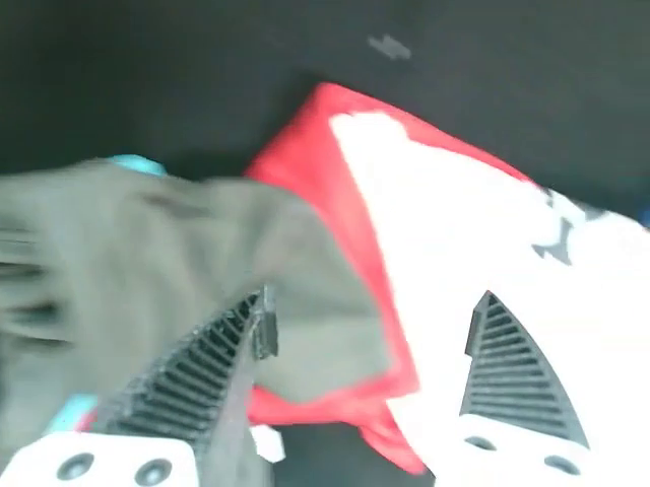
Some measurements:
Can you tell how far the spot at (406,318) is from the camera? -> Roughly 10.3 inches.
Give me the range from the camera to the spot at (207,366). -> Roughly 3.8 inches.
Give me the range from the camera to the spot at (628,387). -> Roughly 9.9 inches.
Does the spot at (213,350) lie beyond 8 inches of the camera? (Y/N) -> N.
How far does the camera sit from the spot at (533,149)? -> Roughly 10.7 inches.
At what distance from the camera does the spot at (415,395) appear? -> Roughly 10.2 inches.
Judge whether the spot at (599,247) lies more than 7.8 inches away from the camera. (Y/N) -> Y.
